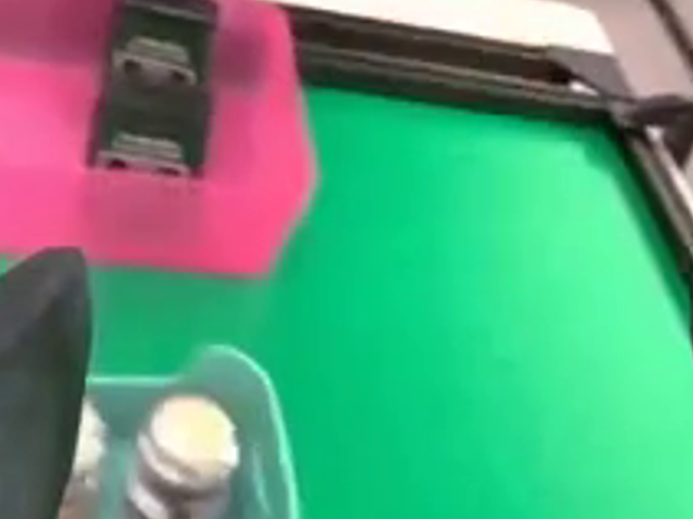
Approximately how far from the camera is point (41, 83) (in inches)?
25.14

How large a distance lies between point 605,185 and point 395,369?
25.0 cm

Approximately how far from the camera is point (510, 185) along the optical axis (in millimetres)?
693

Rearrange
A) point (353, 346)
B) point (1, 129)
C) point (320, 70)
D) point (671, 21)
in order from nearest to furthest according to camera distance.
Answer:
point (353, 346), point (1, 129), point (320, 70), point (671, 21)

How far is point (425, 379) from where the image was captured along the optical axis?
0.55 metres

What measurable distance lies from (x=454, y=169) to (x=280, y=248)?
0.18m

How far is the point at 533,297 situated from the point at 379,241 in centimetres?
9.3

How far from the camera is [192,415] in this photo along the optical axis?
1.369 feet

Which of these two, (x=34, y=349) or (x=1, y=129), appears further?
(x=1, y=129)

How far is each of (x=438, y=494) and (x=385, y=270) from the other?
0.14 meters

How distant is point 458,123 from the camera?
2.408 feet

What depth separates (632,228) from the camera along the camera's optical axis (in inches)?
27.27

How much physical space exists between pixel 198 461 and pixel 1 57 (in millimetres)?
345

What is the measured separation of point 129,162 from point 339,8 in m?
0.33

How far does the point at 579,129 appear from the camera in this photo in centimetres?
76.6

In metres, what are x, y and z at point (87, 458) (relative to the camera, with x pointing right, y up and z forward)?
(-0.095, -0.072, 0.400)

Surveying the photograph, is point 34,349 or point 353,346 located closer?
point 34,349

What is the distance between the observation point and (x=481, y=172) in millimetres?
697

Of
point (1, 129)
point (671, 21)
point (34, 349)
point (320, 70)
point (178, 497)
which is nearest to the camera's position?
point (34, 349)

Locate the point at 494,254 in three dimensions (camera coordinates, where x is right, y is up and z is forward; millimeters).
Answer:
(87, 5, 638)

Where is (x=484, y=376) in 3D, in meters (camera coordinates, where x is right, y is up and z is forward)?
(0.071, -0.058, 0.562)

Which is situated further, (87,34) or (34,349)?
(87,34)

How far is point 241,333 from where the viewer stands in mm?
538
